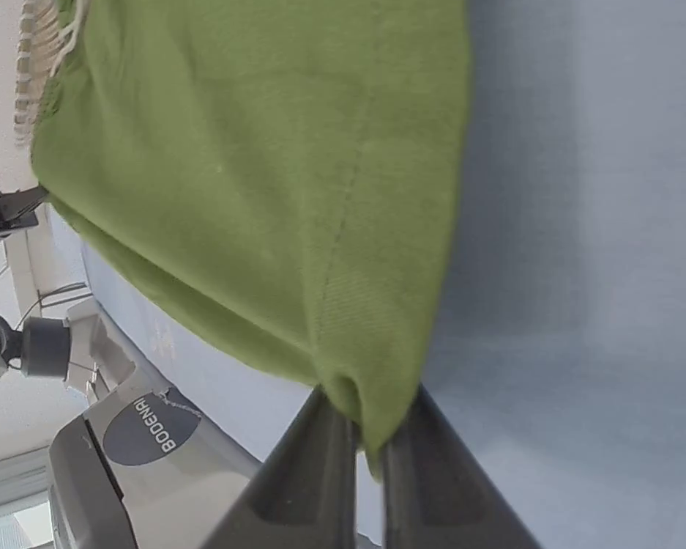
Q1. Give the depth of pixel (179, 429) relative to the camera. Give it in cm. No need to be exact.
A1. 25 cm.

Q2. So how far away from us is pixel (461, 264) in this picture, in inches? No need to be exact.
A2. 3 in.

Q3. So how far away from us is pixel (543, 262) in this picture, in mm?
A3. 65 mm.

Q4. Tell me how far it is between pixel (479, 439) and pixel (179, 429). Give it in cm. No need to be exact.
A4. 22 cm.

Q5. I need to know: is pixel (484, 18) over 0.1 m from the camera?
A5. No.

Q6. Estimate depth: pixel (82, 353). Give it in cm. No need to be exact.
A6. 45 cm.

